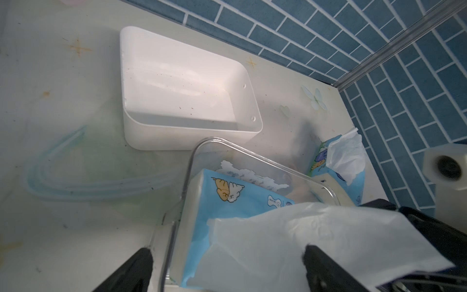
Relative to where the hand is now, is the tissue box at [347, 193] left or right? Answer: Right.
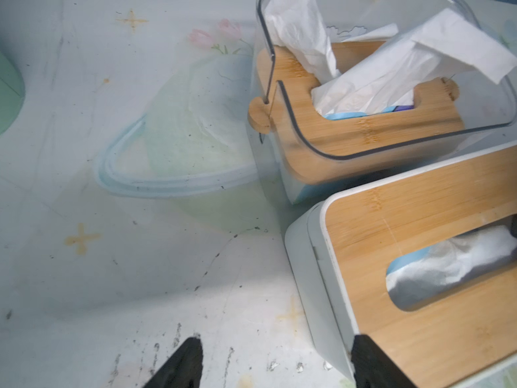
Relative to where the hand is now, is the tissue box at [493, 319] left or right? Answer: Right.
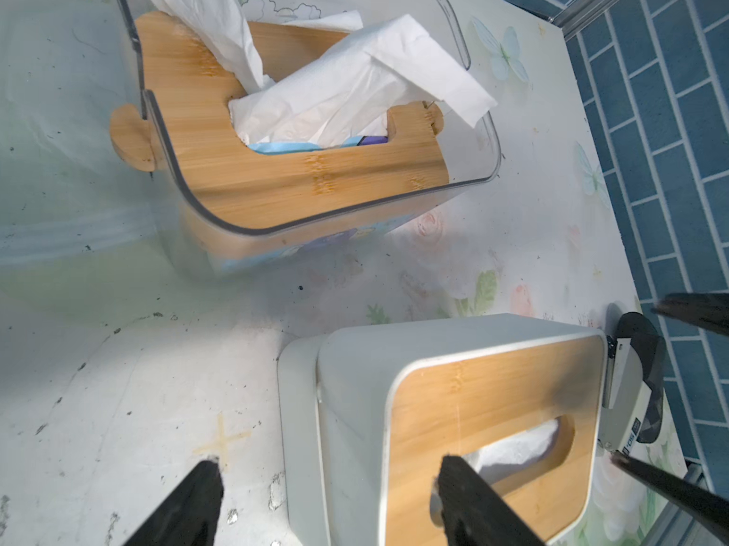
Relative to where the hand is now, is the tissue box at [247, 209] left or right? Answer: Left.
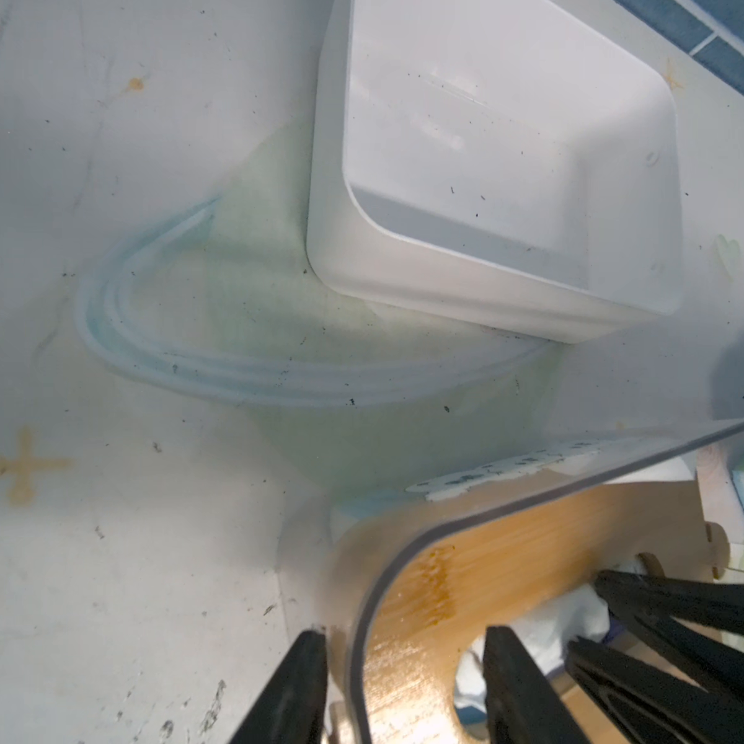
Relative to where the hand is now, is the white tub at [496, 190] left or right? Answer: Right.
